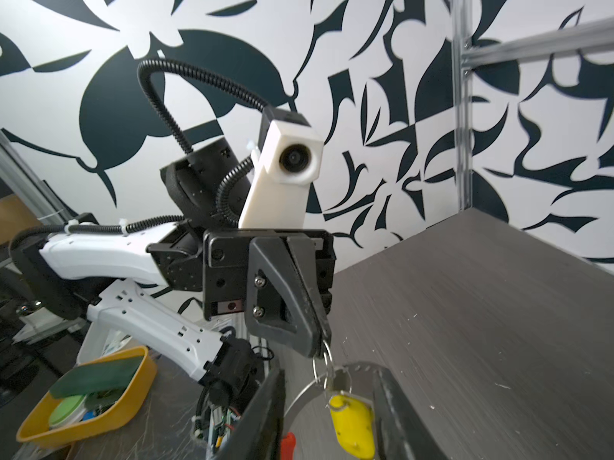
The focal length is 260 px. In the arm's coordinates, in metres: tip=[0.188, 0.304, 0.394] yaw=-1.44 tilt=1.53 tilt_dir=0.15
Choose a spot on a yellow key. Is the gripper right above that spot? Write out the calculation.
Yellow key: at (351, 420)
Where the gripper would land: (360, 450)
Gap right in the picture ≈ -0.002 m
Gap up in the picture ≈ 0.008 m
Picture right, in the arm's axes = (cos(yaw), sin(yaw)) = (cos(-1.44), sin(-1.44)) = (0.130, -0.991)
Picture up, in the arm's axes = (-sin(yaw), cos(yaw)) = (0.991, 0.130)
Move = gap right × picture right + gap up × picture up = -0.002 × (0.130, -0.991) + 0.008 × (0.991, 0.130) = (0.008, 0.003) m
New position = tip + move = (0.188, 0.304) + (0.008, 0.003) = (0.196, 0.307) m
Length of the move = √(0.008² + 0.003²) = 0.009 m
Lined up (within 0.02 m)? 0.009 < 0.02, so yes
